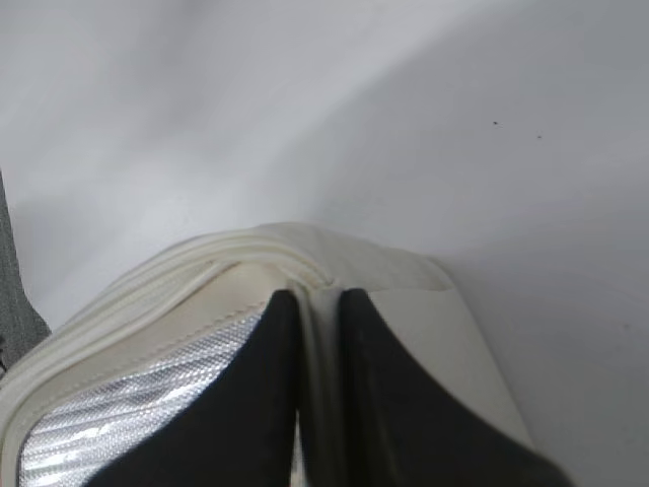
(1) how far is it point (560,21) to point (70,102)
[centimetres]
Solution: 29.5
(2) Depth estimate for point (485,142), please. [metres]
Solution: 0.200
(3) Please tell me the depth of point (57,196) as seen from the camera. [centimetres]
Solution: 32.8
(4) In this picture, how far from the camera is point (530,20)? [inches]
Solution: 7.7
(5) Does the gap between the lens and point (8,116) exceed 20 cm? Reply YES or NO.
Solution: YES.
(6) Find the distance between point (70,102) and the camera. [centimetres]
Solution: 33.2
